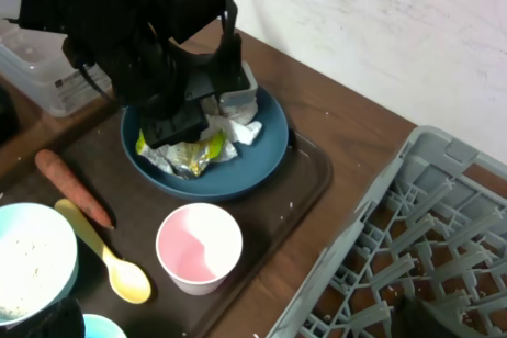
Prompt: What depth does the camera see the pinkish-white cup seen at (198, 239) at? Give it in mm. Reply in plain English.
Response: Roughly 372 mm from the viewpoint.

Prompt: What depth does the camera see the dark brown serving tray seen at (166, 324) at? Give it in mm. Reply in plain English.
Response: Roughly 358 mm from the viewpoint.

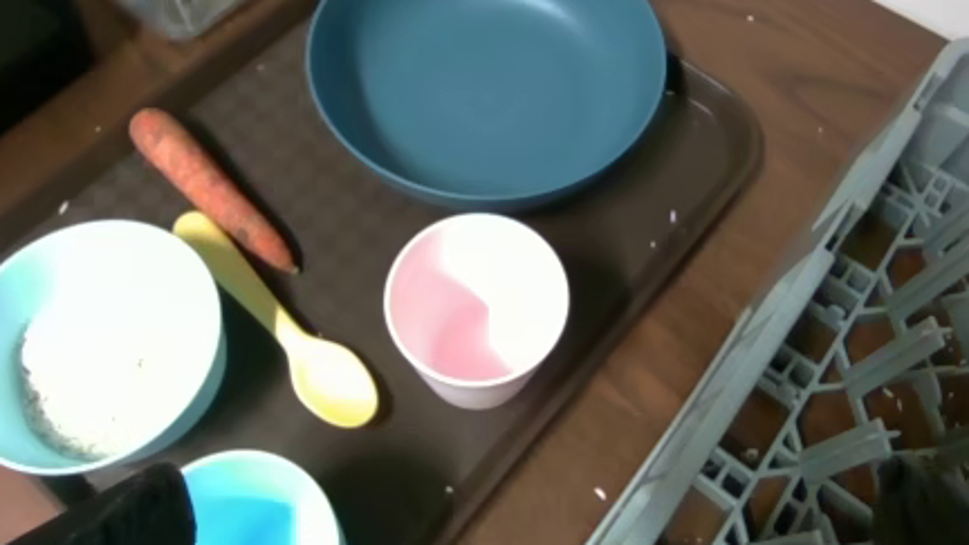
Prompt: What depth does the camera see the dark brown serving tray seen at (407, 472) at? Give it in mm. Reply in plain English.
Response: Roughly 351 mm from the viewpoint.

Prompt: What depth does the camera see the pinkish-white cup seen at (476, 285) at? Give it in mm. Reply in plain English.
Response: Roughly 350 mm from the viewpoint.

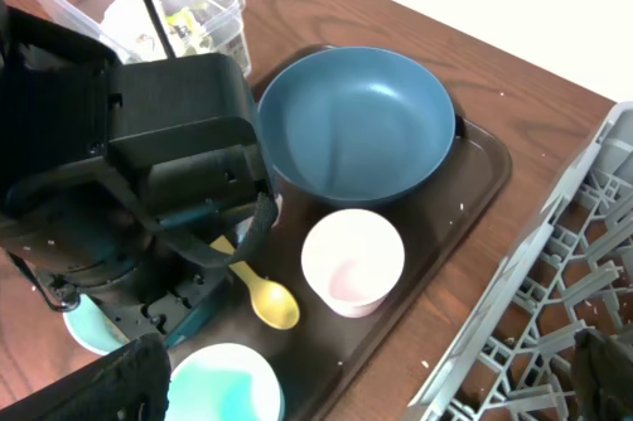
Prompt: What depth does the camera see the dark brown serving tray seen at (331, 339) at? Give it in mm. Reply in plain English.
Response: Roughly 358 mm from the viewpoint.

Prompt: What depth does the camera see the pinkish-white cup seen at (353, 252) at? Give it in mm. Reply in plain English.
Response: Roughly 307 mm from the viewpoint.

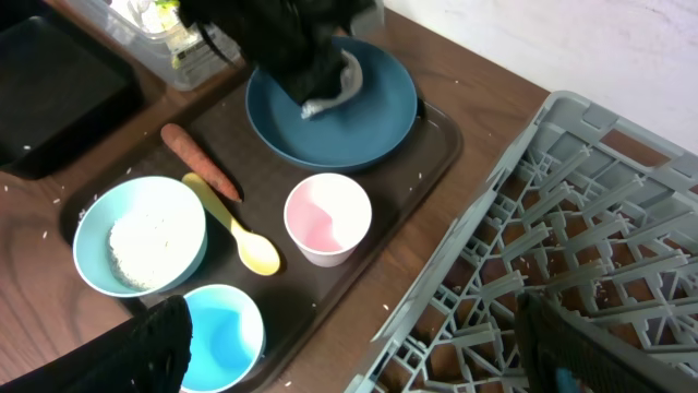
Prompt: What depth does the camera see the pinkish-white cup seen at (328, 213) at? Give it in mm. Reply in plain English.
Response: Roughly 362 mm from the viewpoint.

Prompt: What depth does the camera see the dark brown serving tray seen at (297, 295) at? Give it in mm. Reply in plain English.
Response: Roughly 358 mm from the viewpoint.

